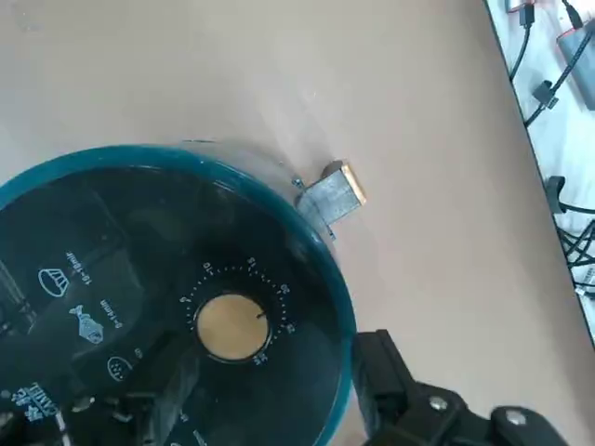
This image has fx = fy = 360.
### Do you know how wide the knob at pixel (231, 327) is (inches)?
~1.2in

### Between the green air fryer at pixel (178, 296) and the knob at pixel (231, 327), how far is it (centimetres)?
~3.4cm

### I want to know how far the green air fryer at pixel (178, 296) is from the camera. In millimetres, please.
~170mm

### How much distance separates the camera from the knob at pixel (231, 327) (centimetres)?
~15.4cm

